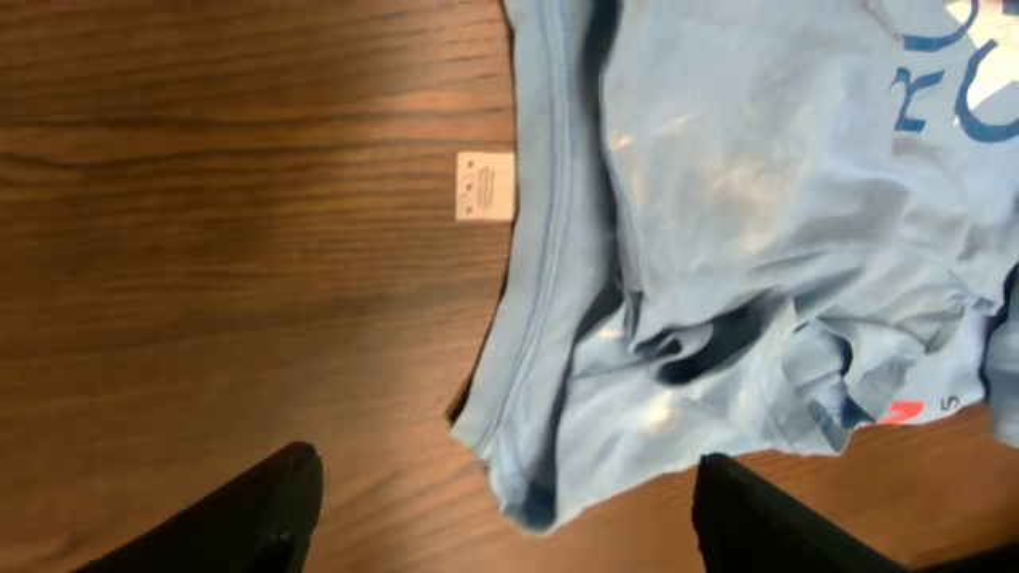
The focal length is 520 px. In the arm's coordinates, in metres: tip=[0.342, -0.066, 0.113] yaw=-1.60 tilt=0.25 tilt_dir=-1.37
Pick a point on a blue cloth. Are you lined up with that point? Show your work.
Blue cloth: pixel (766, 237)
Where the gripper would land: (436, 254)
Gap right in the picture ≈ 0.151 m
Gap up in the picture ≈ -0.003 m
Picture right, in the arm's axes = (cos(yaw), sin(yaw)) = (cos(-1.60), sin(-1.60)) = (-0.029, -1.000)
Picture up, in the arm's axes = (-sin(yaw), cos(yaw)) = (1.000, -0.029)
Move = gap right * picture right + gap up * picture up = 0.151 * (-0.029, -1.000) + (-0.003) * (1.000, -0.029) = (-0.007, -0.151) m
Goal = tip + move = (0.342, -0.066) + (-0.007, -0.151) = (0.335, -0.217) m
Distance to move = sqrt((-0.007)^2 + (-0.151)^2) = 0.151 m
Lined up (within 0.02 m)? 0.151 >= 0.02, so no
